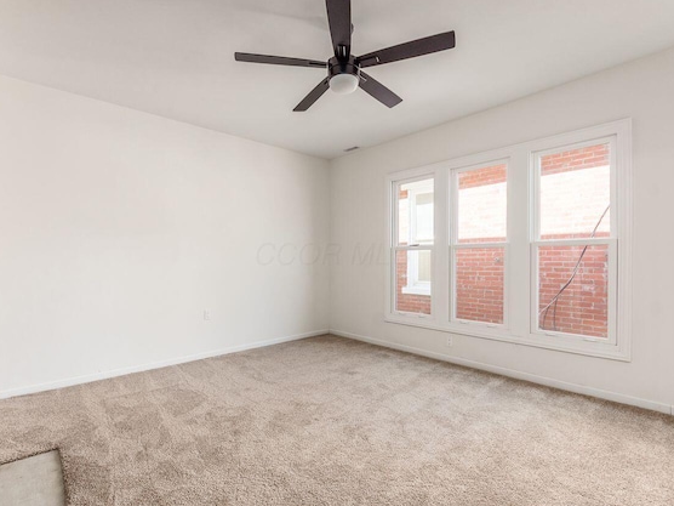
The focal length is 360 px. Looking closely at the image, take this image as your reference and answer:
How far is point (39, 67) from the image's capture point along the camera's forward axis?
2.86 m

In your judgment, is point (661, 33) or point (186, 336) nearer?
point (661, 33)

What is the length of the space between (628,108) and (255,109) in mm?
3306

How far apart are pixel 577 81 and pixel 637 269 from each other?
1670mm

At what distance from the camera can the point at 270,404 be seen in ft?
9.54

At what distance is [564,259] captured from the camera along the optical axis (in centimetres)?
338

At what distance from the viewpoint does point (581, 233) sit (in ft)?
10.8

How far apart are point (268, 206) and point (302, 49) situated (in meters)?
2.53

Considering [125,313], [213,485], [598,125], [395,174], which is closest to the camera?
[213,485]

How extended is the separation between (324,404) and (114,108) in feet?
11.5

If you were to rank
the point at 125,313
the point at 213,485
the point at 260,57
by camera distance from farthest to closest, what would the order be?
the point at 125,313 → the point at 260,57 → the point at 213,485

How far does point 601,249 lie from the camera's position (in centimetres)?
315

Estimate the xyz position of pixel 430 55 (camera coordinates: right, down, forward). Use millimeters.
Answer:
(708, -1494, 2735)

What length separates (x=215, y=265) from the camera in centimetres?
437

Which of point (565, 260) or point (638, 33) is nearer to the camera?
point (638, 33)

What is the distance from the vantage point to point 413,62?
9.29ft

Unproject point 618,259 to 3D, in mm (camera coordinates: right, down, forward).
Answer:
(2296, 50, 2970)

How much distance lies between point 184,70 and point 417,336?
3673mm

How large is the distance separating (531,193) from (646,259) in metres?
1.06

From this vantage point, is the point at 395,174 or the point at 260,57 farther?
the point at 395,174

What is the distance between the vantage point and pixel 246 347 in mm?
4621

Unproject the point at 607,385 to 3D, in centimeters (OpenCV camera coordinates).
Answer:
(224, 109, 301)

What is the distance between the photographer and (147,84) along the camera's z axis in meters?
3.18
